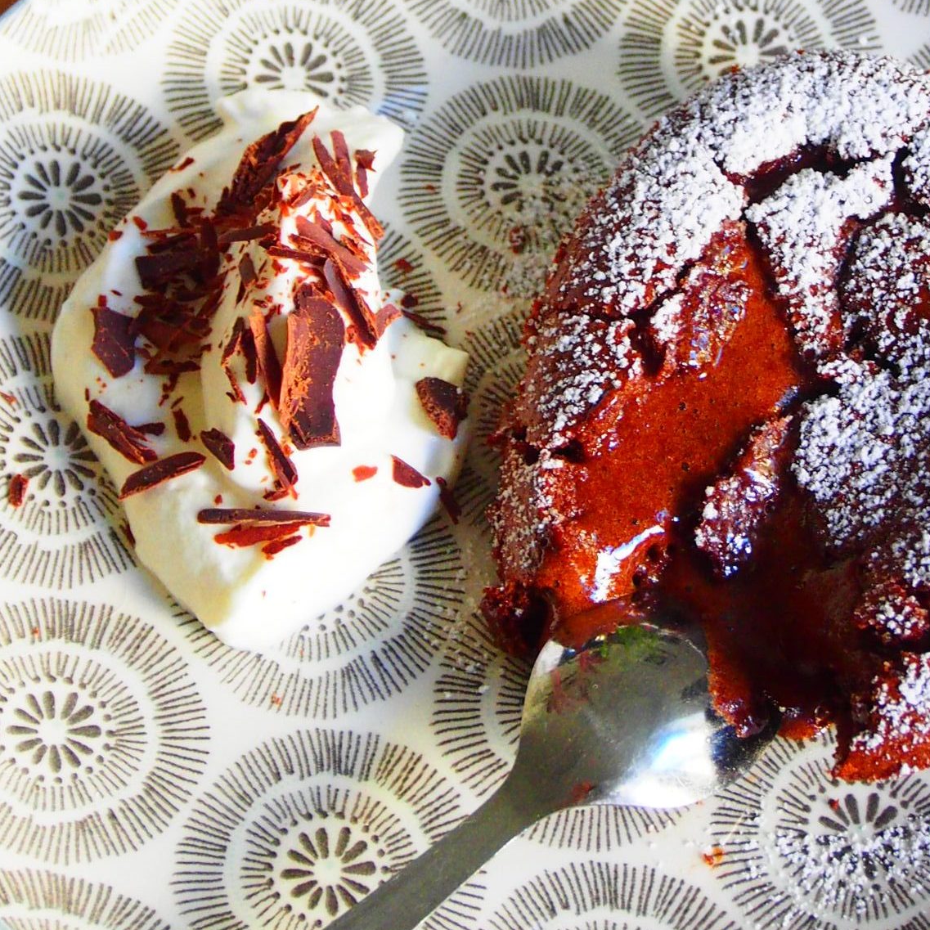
<question>From this vantage point, how far off is the chocolate shaving @ (312,370)? Use inches.</question>
<answer>10.3 inches</answer>
<question>From this vantage point, how far off is point (11,847)? Use inches.</question>
<answer>10.2 inches</answer>
<question>From this vantage point, how far off is the whipped cream dollop? Use inches.</question>
<answer>10.3 inches</answer>
<question>From this vantage point, how far off is the metal spoon? Use inches.</question>
<answer>10.1 inches</answer>
<question>From this vantage point, how far off is the cracked cake crust? Use inches.</question>
<answer>10.0 inches</answer>
<question>From this vantage point, how far off is the spoon bowl @ (627,721)? Use inches.</question>
<answer>10.0 inches</answer>
<question>How far off is the metal spoon @ (558,766) from the spoon bowl @ (627,721)? Use inches.</question>
<answer>0.4 inches</answer>
<question>I'm wondering how far the chocolate shaving @ (312,370) is from the cracked cake crust @ (814,410). Use inches.</question>
<answer>2.5 inches</answer>
